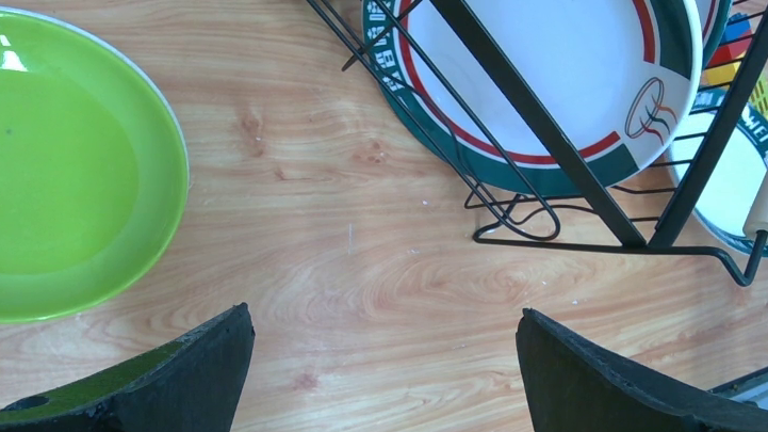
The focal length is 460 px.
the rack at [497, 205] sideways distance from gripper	9.3 cm to the right
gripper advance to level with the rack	20.0 cm
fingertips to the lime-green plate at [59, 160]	21.0 cm
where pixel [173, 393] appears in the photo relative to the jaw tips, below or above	below
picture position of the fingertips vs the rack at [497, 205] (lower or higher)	lower
